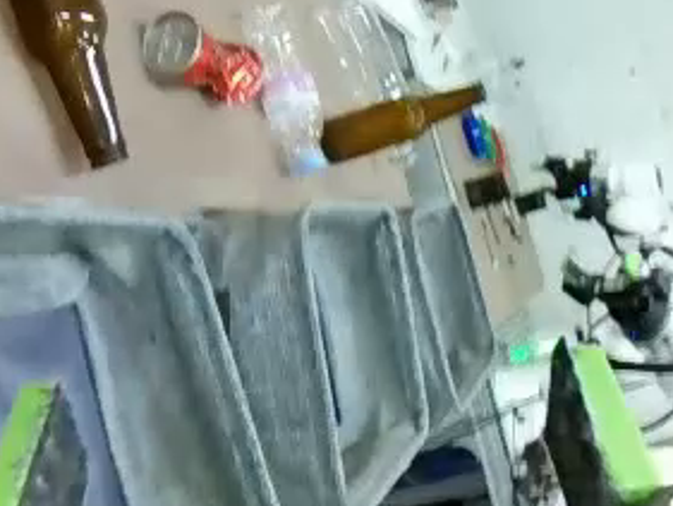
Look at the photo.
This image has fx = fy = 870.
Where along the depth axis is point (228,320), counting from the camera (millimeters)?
Point (228,320) sits about 550 mm away.
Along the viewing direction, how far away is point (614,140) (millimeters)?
3345 mm, roughly.
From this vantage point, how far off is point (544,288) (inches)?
Roughly 119.7 in.
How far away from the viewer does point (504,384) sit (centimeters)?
Its depth is about 215.0 cm.
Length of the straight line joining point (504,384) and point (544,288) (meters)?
They're about 0.966 m apart.
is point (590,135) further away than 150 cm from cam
yes
